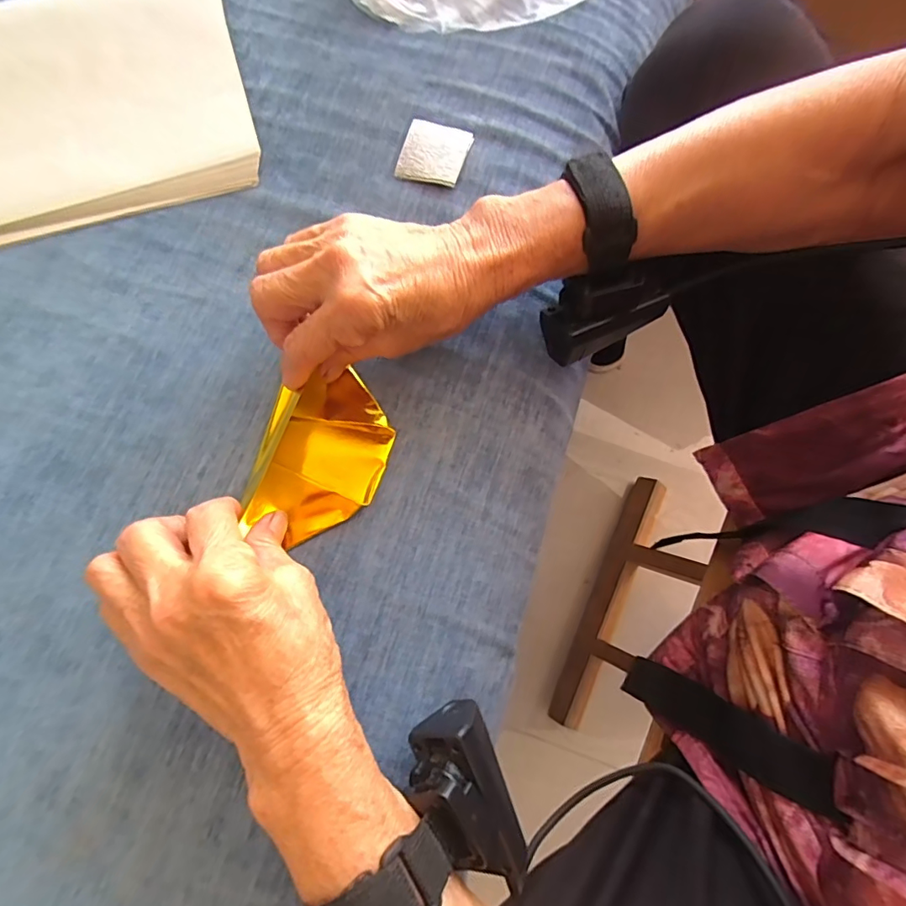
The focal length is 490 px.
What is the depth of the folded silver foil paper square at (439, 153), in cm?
32.8
